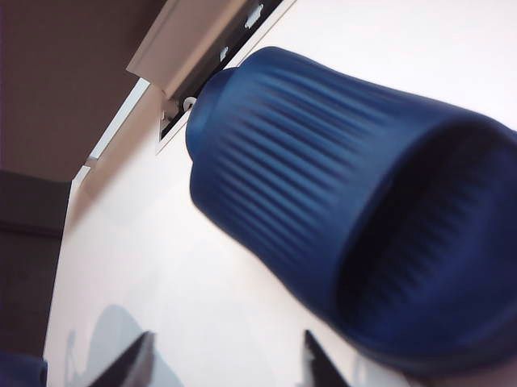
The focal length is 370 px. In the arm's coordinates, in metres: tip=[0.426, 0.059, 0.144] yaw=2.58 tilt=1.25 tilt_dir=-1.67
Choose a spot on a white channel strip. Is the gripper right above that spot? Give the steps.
White channel strip: at (203, 48)
Going straight down, the gripper lands at: (399, 352)
Error right in the picture: about -0.219 m
Error up in the picture: about 0.349 m
Picture right, in the arm's axes = (cos(yaw), sin(yaw)) = (cos(2.58), sin(2.58)) = (-0.846, 0.533)
Picture up, in the arm's axes = (-sin(yaw), cos(yaw)) = (-0.533, -0.846)
Move = error right * picture right + error up * picture up = -0.219 * (-0.846, 0.533) + 0.349 * (-0.533, -0.846) = (-0.001, -0.412) m
Goal = tip + move = (0.426, 0.059) + (-0.001, -0.412) = (0.425, -0.353) m
Distance to move = sqrt((-0.001)^2 + (-0.412)^2) = 0.412 m
Lined up (within 0.02 m)? 0.412 >= 0.02, so no
